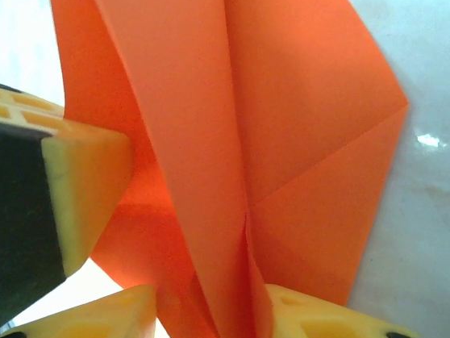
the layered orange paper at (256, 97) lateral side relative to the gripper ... right
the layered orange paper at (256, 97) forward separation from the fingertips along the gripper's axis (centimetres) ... 3.1
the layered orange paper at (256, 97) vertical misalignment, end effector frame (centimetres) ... up 5.3
